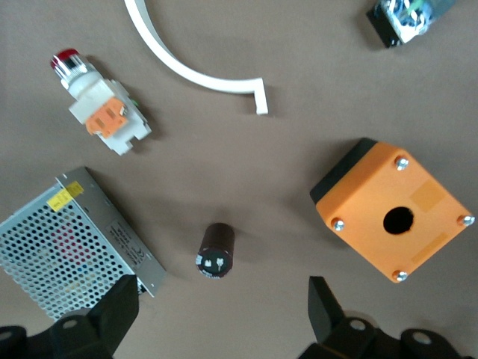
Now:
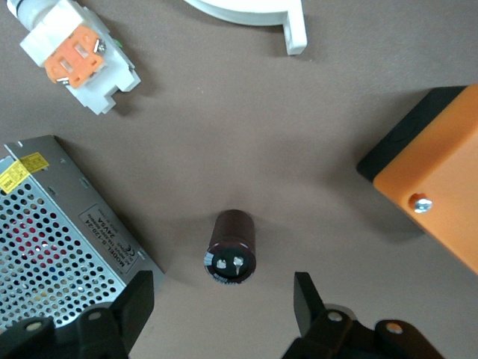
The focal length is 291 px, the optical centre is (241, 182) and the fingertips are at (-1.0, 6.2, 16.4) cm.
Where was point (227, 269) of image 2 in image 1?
[212, 267]
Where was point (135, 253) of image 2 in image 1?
[144, 255]
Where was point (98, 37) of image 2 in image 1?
[123, 105]
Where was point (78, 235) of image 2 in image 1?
[104, 241]
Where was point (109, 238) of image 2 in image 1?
[126, 244]
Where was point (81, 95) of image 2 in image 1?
[109, 142]
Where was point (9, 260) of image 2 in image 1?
[53, 259]
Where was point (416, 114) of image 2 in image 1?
[349, 156]
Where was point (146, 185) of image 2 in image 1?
[153, 204]
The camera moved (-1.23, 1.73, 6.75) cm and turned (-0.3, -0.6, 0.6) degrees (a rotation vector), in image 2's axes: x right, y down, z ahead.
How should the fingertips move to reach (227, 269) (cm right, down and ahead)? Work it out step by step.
Match in image 1: (212, 267)
Lens distortion: small
Without the rotation = (212, 267) rotated by (0.3, 0.6, -0.6) degrees = (216, 266)
Parallax in x = 216 - 227 = -11 px
Pixels from centre = 216 - 241 = -25 px
Depth = (focal length * move right - pixels from centre * move ahead) / parallax = (291 * (-1.23) - (-25) * 6.75) / (-11) = (-357.93 - (-168.75)) / (-11) = -189.18 / (-11) = 17.2 cm
Right of the camera = (x - centre x) * depth / focal length = (227 - 241) * 17.2 / 291 = -0.8 cm
Down from the camera = (y - centre y) * depth / focal length = (269 - 182) * 17.2 / 291 = 5.1 cm
Offset = (right, down, depth) - fingertips = (-0.8, 5.1, 17.2) - (-1.0, 6.2, 16.4) = (0.2, -1.1, 0.8) cm
Would the fingertips close on that exact spot? maybe
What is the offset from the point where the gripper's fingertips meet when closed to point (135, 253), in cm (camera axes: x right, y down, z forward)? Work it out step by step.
Match in image 1: (144, 255)
Lens distortion: small
Without the rotation = (144, 255) rotated by (0.3, 0.6, -0.6) degrees = (148, 254)
Parallax in x = 148 - 135 = 13 px
Pixels from centre = 148 - 241 = -93 px
Depth = (focal length * move right - pixels from centre * move ahead) / parallax = (291 * (-1.23) - (-93) * 6.75) / 13 = (-357.93 - (-627.75)) / 13 = 269.82 / 13 = 20.8 cm
Right of the camera = (x - centre x) * depth / focal length = (135 - 241) * 20.8 / 291 = -7.6 cm
Down from the camera = (y - centre y) * depth / focal length = (253 - 182) * 20.8 / 291 = 5.1 cm
Offset = (right, down, depth) - fingertips = (-7.6, 5.1, 20.8) - (-1.0, 6.2, 16.4) = (-6.6, -1.1, 4.4) cm
Would the fingertips close on that exact spot? no
